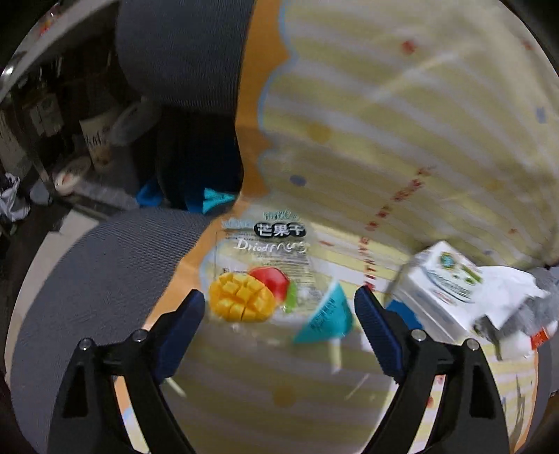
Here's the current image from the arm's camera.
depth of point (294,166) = 0.169 metres
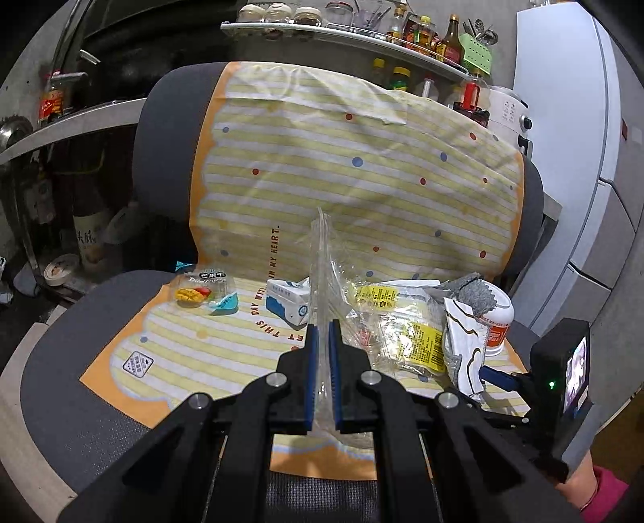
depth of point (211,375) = 0.214 metres
